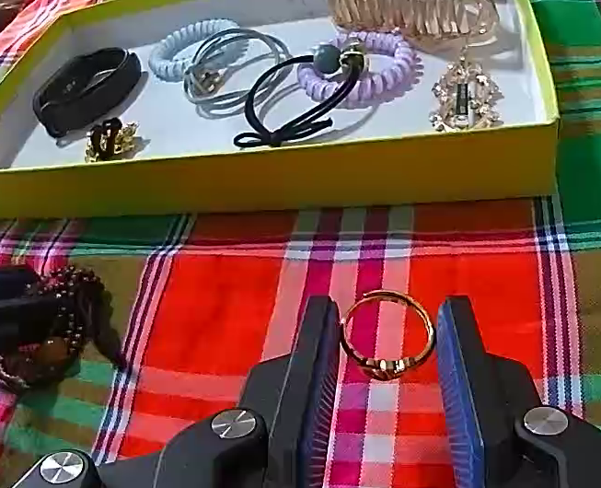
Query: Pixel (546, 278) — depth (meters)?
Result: 0.163 m.
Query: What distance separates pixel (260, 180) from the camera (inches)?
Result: 7.8 in.
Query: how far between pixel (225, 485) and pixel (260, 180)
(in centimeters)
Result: 13.4 cm.
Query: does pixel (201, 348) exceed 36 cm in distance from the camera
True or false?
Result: False.
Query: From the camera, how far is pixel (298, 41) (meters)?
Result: 0.281 m.
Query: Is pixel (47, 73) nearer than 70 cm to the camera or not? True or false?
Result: True.
